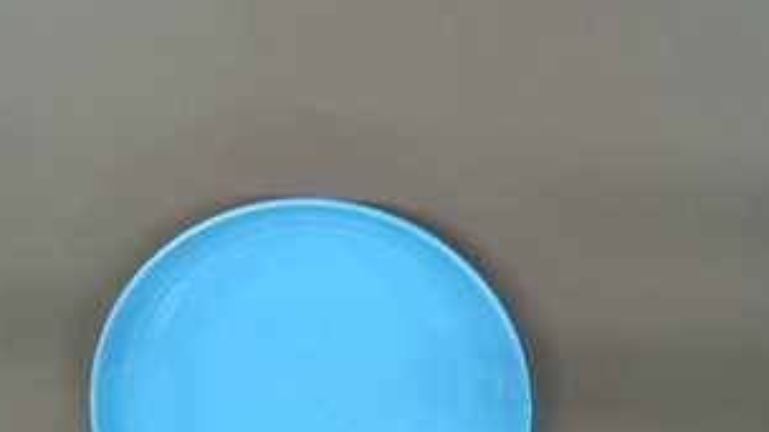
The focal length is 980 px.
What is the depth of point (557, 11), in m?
0.421
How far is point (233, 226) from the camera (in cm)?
43.2
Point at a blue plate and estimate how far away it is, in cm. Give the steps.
Location: (312, 410)
Edges: (92, 406), (529, 406)
Size in pixels = 529 - 92 = 437 px
True size ≈ 19.8 cm
Distance = focal length · true size / size in pixels = 980 · 19.8 / 437 = 44.4 cm
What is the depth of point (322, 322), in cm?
44.7
